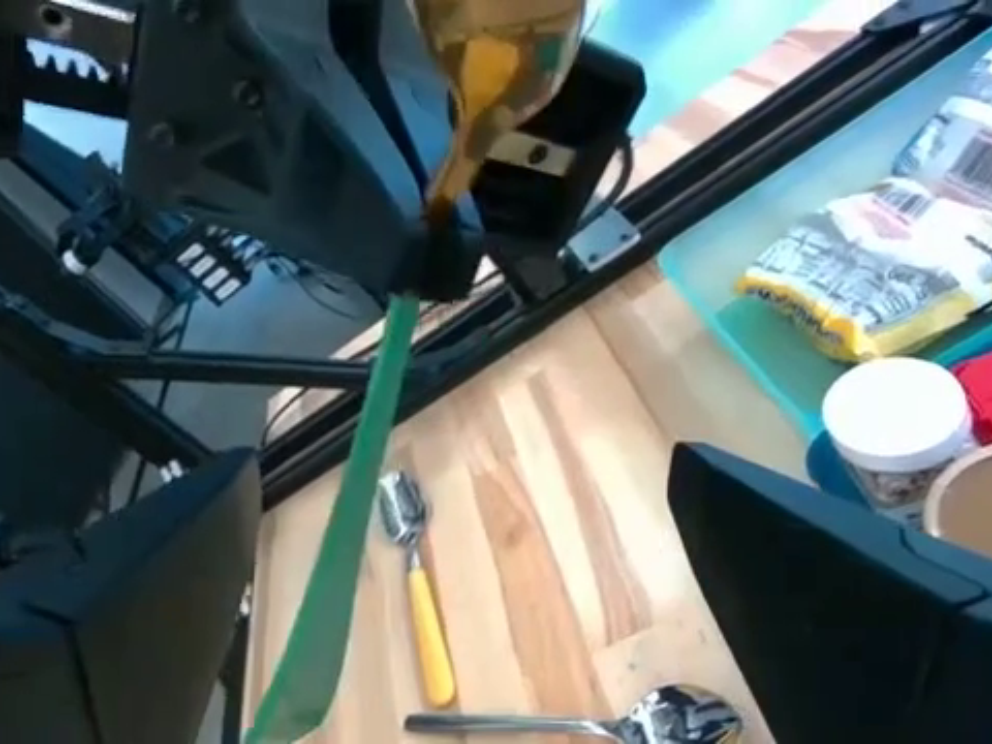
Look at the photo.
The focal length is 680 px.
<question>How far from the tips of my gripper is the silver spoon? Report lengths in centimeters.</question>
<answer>26.5 centimeters</answer>
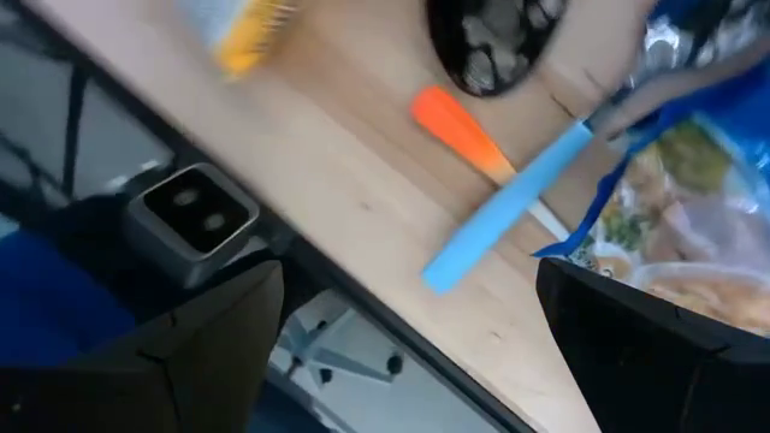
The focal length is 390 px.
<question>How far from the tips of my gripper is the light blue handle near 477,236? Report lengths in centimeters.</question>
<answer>6.1 centimeters</answer>
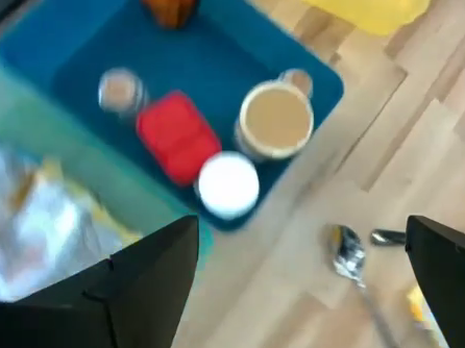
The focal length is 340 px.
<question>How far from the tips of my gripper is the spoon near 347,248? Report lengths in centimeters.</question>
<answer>26.3 centimeters</answer>
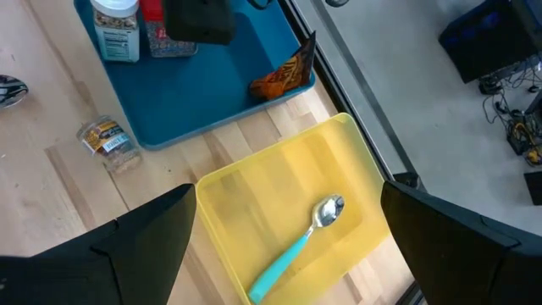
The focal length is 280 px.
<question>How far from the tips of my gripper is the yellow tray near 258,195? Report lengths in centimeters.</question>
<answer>28.5 centimeters</answer>
